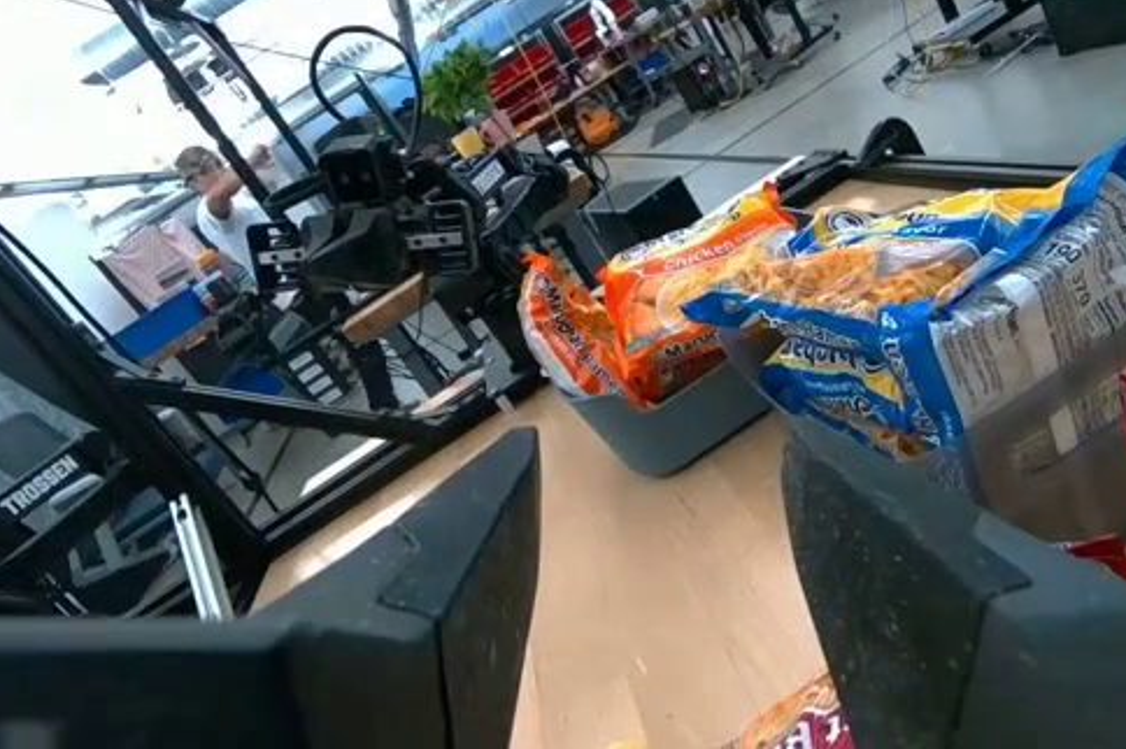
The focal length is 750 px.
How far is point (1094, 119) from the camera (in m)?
2.847
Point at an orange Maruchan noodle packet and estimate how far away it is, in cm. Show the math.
Location: (561, 315)
Endpoints: (527, 335), (606, 316)
Size in pixels = √((606 − 527)² + (335 − 316)²) = 81 px
Actual size ≈ 5.4 cm
Depth = focal length × actual size / size in pixels = 750 × 5.4 / 81 = 50.0 cm
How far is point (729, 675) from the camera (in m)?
0.308
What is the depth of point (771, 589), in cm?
33.7
